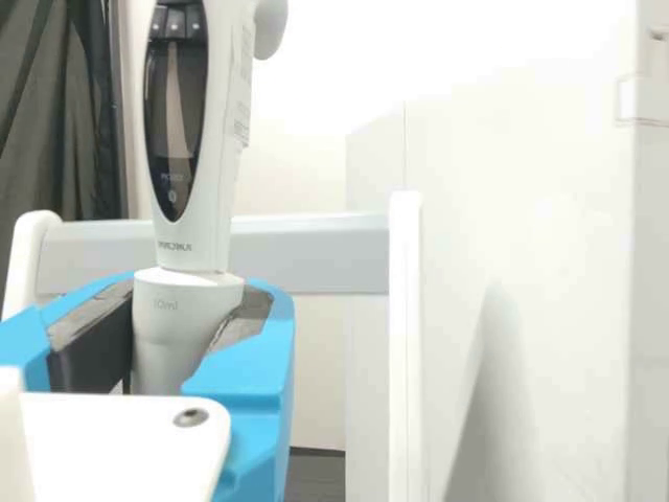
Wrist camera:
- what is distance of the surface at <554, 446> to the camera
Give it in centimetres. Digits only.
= 25.5
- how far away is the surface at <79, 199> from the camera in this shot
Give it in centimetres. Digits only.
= 113.1
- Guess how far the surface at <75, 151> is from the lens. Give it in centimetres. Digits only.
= 112.9
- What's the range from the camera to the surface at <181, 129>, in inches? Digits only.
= 4.1
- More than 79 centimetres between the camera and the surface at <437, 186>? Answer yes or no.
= No.
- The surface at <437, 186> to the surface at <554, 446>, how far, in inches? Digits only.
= 7.7
